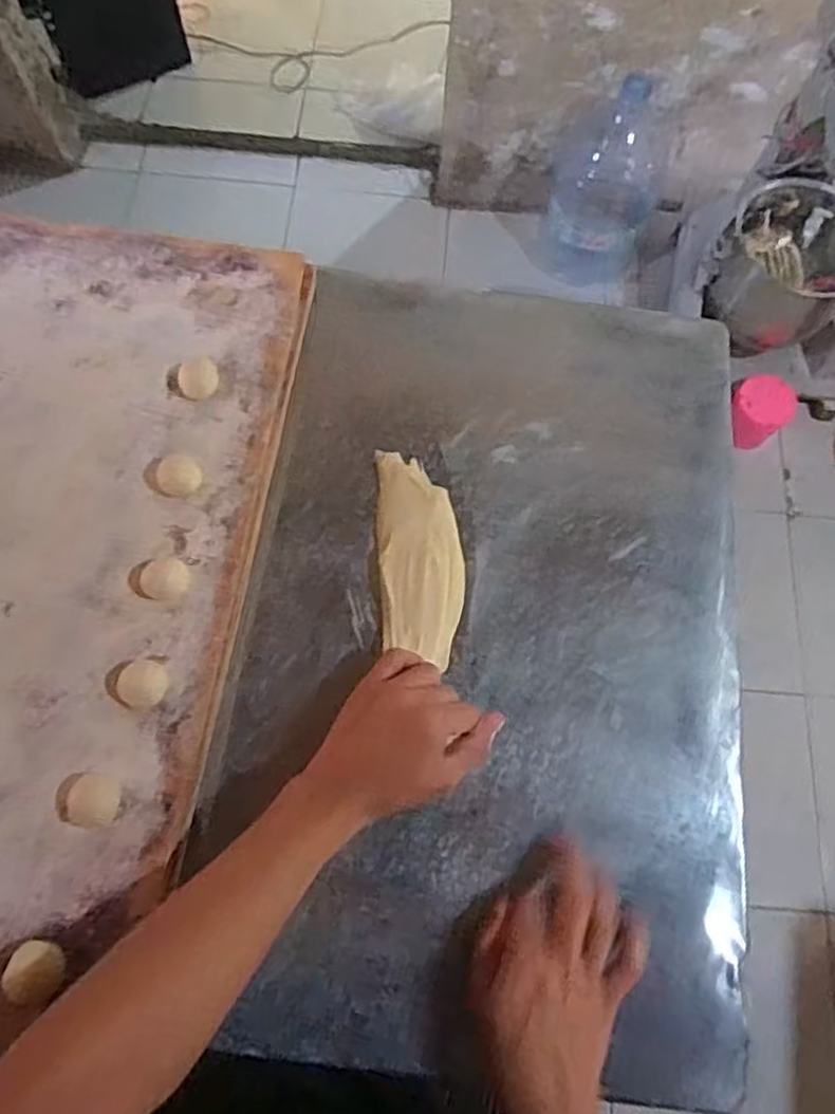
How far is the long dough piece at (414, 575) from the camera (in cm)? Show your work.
Endpoints: (416, 461), (416, 656)
Actual size ≈ 15.9 cm
Size in pixels = 656 − 461 = 195 px
Focal length ≈ 740 px
Depth = focal length × actual size ÷ size in pixels = 740 × 15.9 ÷ 195 = 60.3 cm
